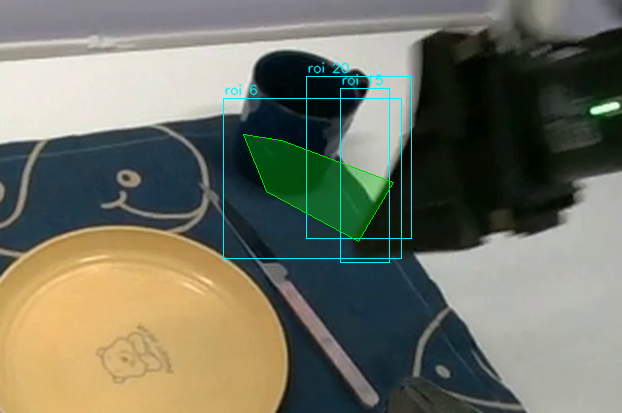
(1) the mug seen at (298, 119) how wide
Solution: Just about 8.1 centimetres.
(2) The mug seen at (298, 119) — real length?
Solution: It's about 11.6 centimetres long.
